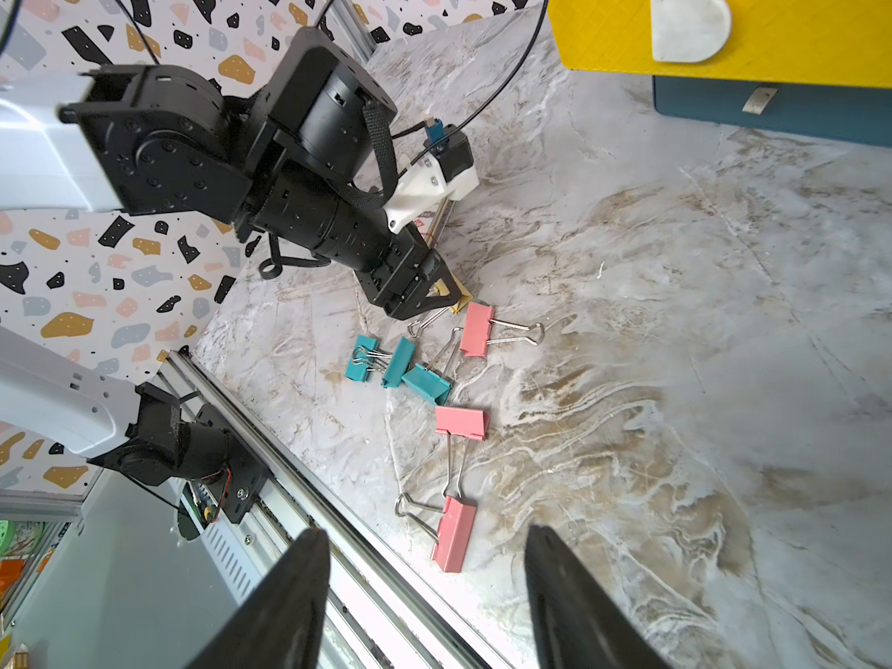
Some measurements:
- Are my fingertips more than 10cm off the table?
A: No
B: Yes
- B: Yes
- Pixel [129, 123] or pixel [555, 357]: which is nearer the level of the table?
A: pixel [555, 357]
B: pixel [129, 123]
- A: pixel [555, 357]
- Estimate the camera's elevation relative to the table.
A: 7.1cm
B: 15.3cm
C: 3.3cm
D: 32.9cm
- D: 32.9cm
